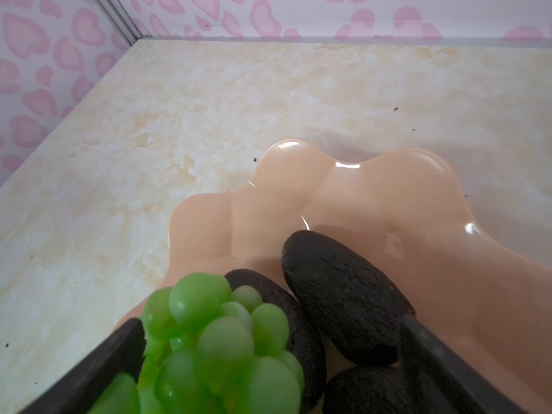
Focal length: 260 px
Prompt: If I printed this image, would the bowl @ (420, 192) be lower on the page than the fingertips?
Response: No.

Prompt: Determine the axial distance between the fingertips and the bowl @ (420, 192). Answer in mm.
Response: About 80 millimetres.

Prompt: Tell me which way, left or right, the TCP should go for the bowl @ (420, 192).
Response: Right, that's it.

